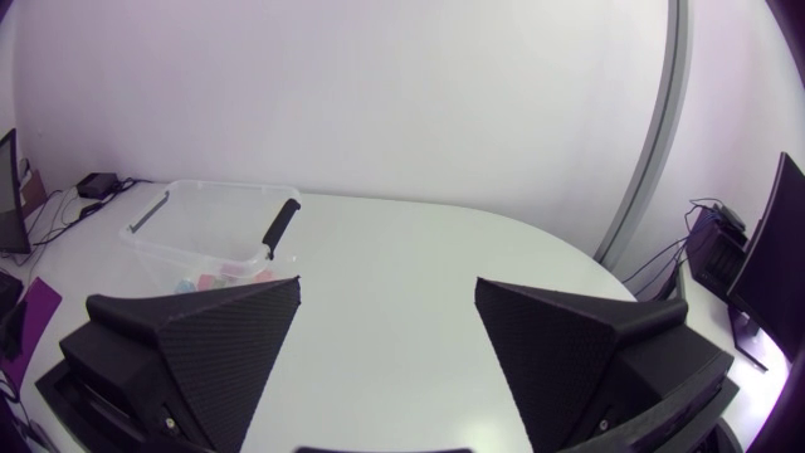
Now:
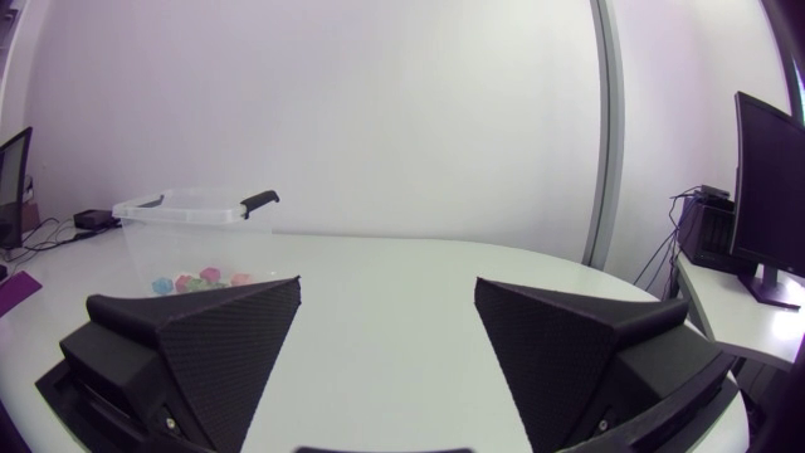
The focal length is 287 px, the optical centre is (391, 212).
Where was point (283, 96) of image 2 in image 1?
[296, 46]
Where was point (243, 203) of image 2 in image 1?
[266, 241]
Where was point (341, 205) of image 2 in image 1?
[361, 167]
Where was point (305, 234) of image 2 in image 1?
[321, 194]
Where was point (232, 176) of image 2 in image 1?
[240, 133]
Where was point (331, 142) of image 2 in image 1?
[352, 101]
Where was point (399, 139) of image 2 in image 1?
[430, 102]
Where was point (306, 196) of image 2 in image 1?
[323, 156]
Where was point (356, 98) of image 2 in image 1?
[384, 53]
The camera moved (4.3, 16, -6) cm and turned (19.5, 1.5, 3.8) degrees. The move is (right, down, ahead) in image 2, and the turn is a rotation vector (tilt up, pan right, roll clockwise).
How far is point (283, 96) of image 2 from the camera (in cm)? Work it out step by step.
In image 1: (296, 46)
Lens distortion: too large to triangulate
Depth by eye ≈ 71.7 cm
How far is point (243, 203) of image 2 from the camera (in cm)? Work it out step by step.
In image 1: (266, 241)
Lens distortion: too large to triangulate
Depth by eye ≈ 35.0 cm
